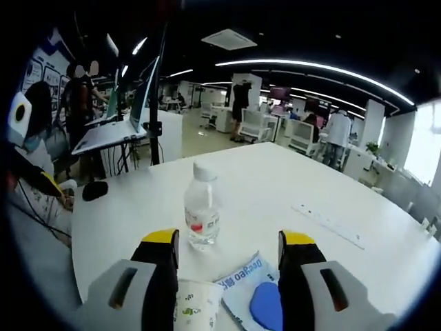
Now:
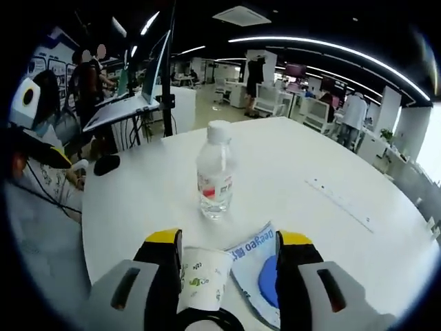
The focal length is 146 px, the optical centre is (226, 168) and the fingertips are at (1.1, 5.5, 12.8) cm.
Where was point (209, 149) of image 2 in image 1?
[196, 185]
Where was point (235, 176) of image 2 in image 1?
[222, 212]
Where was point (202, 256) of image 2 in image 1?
[193, 288]
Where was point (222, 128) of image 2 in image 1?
[207, 169]
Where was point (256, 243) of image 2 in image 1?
[245, 272]
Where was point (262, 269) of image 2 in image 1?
[253, 296]
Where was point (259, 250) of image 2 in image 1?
[248, 279]
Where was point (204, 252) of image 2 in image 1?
[195, 285]
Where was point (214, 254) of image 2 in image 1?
[205, 285]
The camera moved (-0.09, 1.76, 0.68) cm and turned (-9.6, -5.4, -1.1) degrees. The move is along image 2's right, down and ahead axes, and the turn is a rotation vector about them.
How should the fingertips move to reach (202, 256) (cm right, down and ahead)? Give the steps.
Same point in image 1: (193, 288)
Lens distortion: too large to triangulate
Depth by eye ≈ 14.6 cm
Right of the camera ≈ -2.8 cm
Down from the camera ≈ 10.2 cm
Offset = (right, down, depth) - fingertips = (-2.8, 10.2, 14.6) - (1.1, 5.5, 12.8) = (-3.9, 4.7, 1.8) cm
Between the fingers? no
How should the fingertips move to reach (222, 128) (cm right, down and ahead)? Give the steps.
Same point in image 1: (207, 169)
Lens distortion: small
With the camera's turn undone = (207, 169) rotated by (9.6, 5.4, 1.1) degrees = (221, 144)
Parallax in y = 144 - 128 = 16 px
Pixels from centre = 144 - 168 = -24 px
Depth = (focal length × move down - pixels from centre × move ahead) / parallax = (146 × 1.76 - (-24) × 0.68) / 16 = (256.96 - (-16.32)) / 16 = 273.28 / 16 = 17.1 cm
Right of the camera = (x - centre x) × depth / focal length = (222 - 226) × 17.1 / 146 = -0.5 cm
Down from the camera = (y - centre y) × depth / focal length = (128 - 168) × 17.1 / 146 = -4.7 cm
Offset = (right, down, depth) - fingertips = (-0.5, -4.7, 17.1) - (1.1, 5.5, 12.8) = (-1.6, -10.2, 4.3) cm
Between the fingers? no
